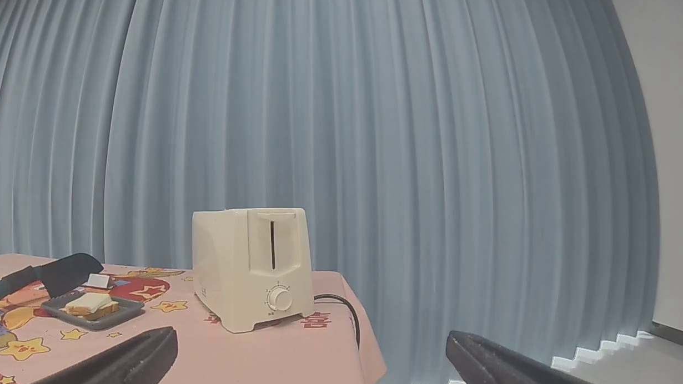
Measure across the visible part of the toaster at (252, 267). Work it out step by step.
Physical size ≈ 15.4 cm
Edges: (249, 209), (256, 325)
Size in the image = √((256 − 249)² + (325 − 209)²) = 116 px
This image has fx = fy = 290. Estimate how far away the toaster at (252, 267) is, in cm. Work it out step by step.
Depth = focal length × physical size ÷ size in the image = 290 × 15.4 ÷ 116 = 38.5 cm
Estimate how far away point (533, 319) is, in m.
1.162
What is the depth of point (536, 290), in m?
1.172
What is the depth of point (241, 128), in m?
1.284
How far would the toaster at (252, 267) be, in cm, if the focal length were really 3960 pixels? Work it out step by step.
Depth = focal length × physical size ÷ size in the image = 3960 × 15.4 ÷ 116 = 525.7 cm
